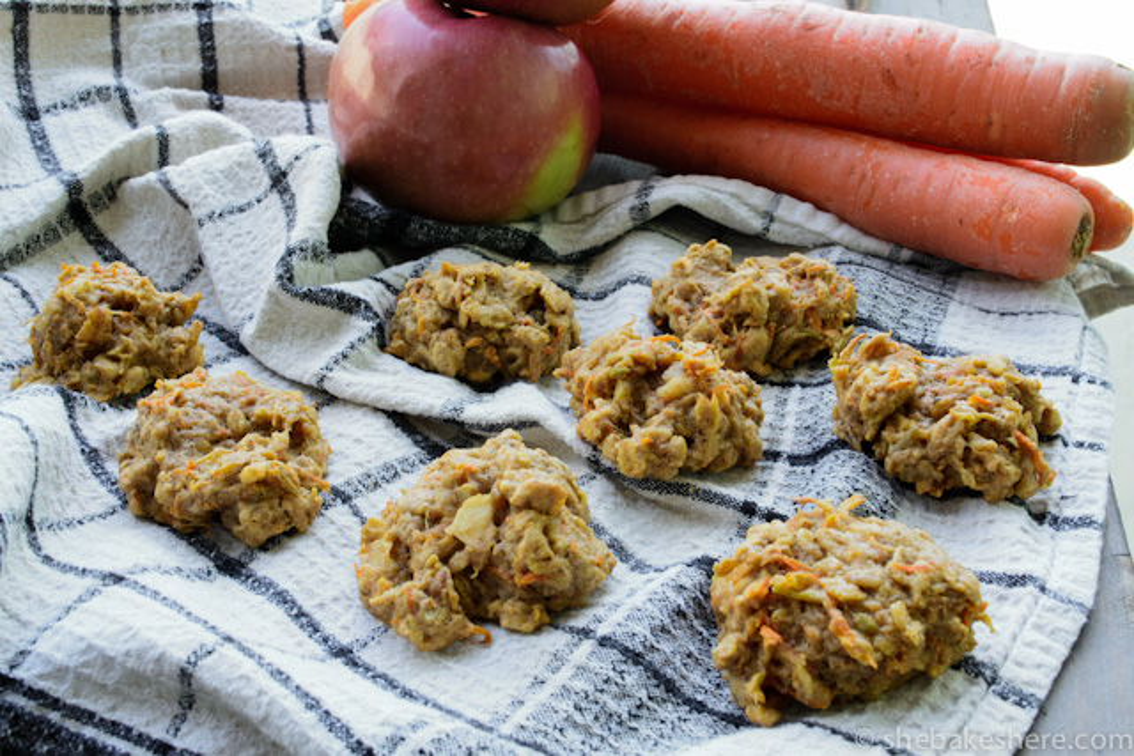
> How far do you reckon the surface at column 906, row 629 is from the carrot at column 869, row 185?
195 mm.
> How far do you reckon the cookie with carrot shred at column 838, row 611 is from the cookie with apple chunk at column 481, row 546?
78 mm.
> How far do you reckon the surface at column 877, row 489 is from the surface at column 511, row 112?
157 mm.
> Compared with the cookie with carrot shred at column 838, row 611, is the carrot at column 869, row 185 closer to the camera? Yes or no?
No.
> What's the distance from my viewpoint to the cookie with apple chunk at column 481, row 546?
335 mm.
